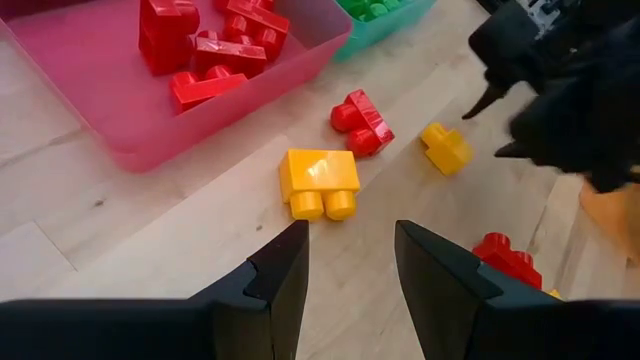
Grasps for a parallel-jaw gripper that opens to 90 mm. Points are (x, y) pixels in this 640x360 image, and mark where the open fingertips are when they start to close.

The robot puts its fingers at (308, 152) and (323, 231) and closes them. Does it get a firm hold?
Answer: Yes

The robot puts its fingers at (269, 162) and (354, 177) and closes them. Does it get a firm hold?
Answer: Yes

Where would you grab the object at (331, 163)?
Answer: [[283, 150], [299, 232]]

